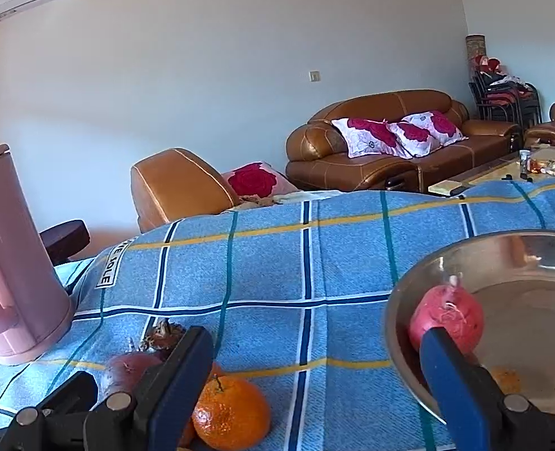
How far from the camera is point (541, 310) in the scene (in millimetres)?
208

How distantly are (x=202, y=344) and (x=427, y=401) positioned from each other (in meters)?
0.111

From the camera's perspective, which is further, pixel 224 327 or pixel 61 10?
pixel 61 10

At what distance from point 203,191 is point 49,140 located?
1.536m

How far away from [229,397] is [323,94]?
2.924 meters

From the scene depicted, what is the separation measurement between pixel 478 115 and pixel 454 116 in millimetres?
885

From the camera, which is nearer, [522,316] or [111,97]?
[522,316]

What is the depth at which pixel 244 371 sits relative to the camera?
243 mm

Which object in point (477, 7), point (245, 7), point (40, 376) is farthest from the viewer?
point (477, 7)

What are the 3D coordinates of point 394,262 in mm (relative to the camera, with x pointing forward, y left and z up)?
(296, -104, -33)

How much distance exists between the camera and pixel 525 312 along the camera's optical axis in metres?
0.213

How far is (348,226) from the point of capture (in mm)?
327

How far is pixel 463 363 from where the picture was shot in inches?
3.33

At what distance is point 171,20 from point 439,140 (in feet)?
7.489

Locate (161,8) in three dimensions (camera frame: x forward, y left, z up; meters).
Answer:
(2.079, 0.886, 1.581)

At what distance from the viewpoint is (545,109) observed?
9.745ft

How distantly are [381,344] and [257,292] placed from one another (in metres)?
0.131

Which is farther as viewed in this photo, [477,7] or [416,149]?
[477,7]

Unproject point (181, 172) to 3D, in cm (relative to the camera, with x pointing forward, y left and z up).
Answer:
(132.2, 38.2, 21.0)

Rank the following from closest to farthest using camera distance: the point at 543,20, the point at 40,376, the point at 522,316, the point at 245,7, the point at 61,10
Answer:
the point at 522,316
the point at 40,376
the point at 61,10
the point at 245,7
the point at 543,20

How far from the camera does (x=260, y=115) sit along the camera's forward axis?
2.604m

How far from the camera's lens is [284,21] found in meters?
2.514

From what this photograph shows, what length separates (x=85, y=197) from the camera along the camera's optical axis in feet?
7.047
